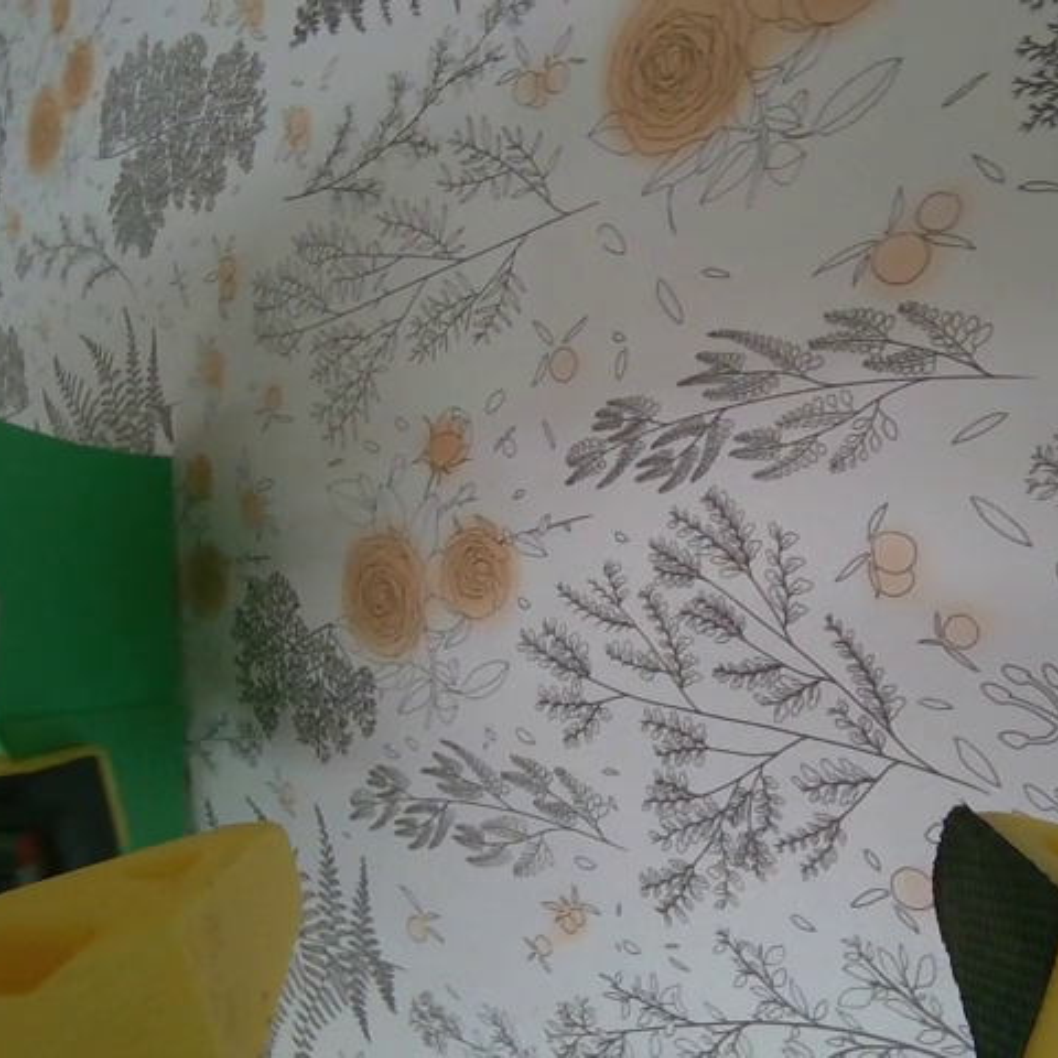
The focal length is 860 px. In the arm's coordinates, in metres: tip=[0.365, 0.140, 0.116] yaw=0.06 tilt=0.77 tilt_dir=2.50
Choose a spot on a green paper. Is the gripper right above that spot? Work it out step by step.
Green paper: at (69, 519)
Spot straight below the gripper: (918, 709)
Gap right in the image ≈ -0.284 m
Gap up in the image ≈ 0.049 m
Image right, in the arm's axes = (cos(yaw), sin(yaw)) = (cos(0.06), sin(0.06)) = (0.998, 0.060)
Image up, in the arm's axes = (-sin(yaw), cos(yaw)) = (-0.060, 0.998)
Move = gap right · image right + gap up · image up = -0.284 · (0.998, 0.060) + 0.049 · (-0.060, 0.998) = (-0.286, 0.032) m
Target = tip + move = (0.365, 0.140) + (-0.286, 0.032) = (0.079, 0.172) m
Length of the move = √((-0.286)² + 0.032²) = 0.288 m
Lined up (within 0.02 m)? 0.288 ≥ 0.02, so no
